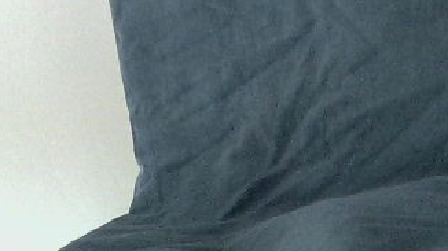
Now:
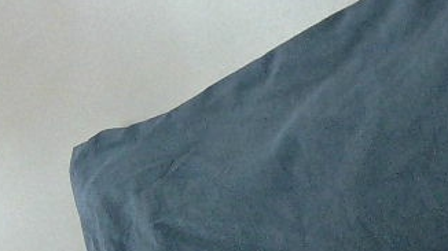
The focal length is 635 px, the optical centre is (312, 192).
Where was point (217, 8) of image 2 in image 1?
out of view
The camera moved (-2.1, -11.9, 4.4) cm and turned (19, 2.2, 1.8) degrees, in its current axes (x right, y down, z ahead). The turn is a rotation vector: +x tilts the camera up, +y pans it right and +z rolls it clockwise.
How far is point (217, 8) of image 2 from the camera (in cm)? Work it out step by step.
Same point in image 1: out of view, so can't triangulate
Estimated depth ≈ 43.1 cm
